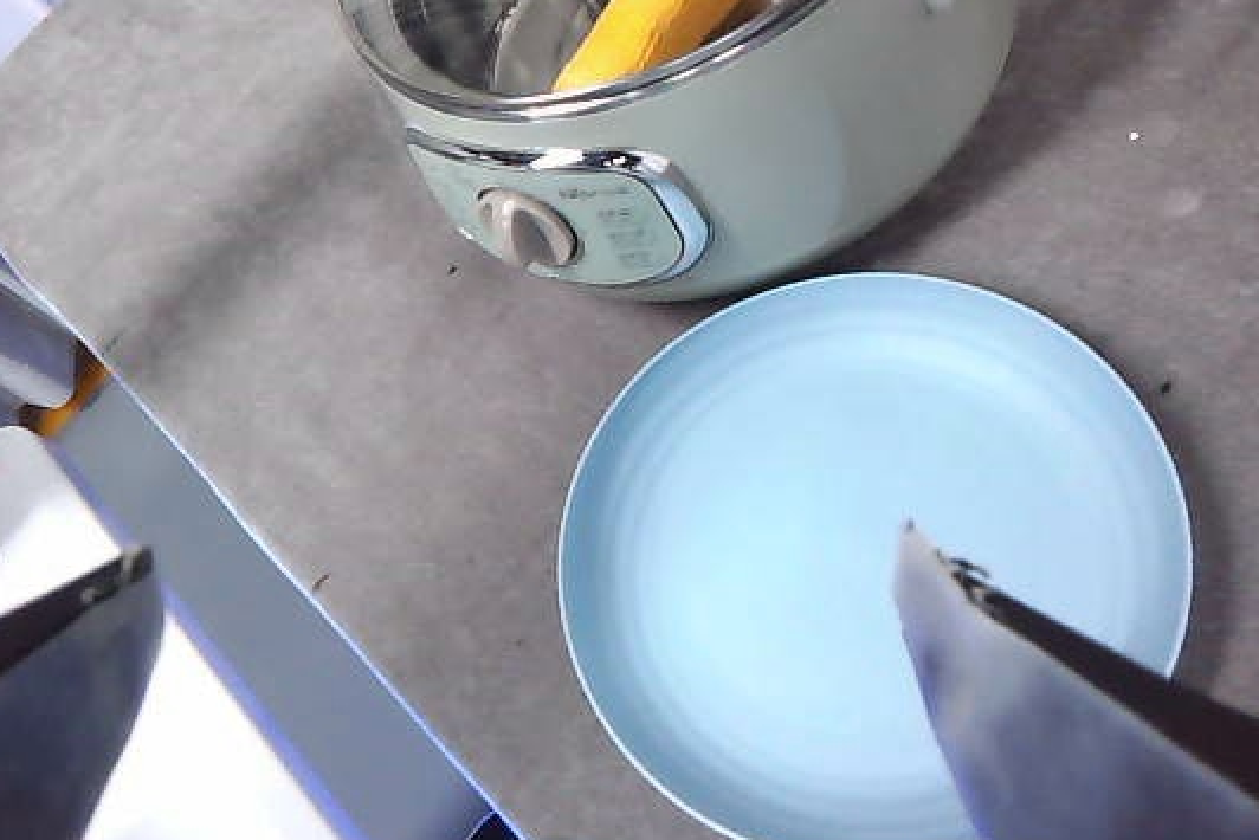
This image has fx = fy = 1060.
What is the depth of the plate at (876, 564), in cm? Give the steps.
Physical span ≈ 19.9 cm
Edges: (639, 767), (1090, 349)
Span in the image = √((1090 - 639)² + (767 - 349)²) = 615 px
Distance from the camera = focal length · physical span / span in the image = 1060 · 19.9 / 615 = 34.3 cm
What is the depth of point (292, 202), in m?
0.579
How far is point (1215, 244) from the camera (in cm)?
37.1
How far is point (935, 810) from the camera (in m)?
0.315
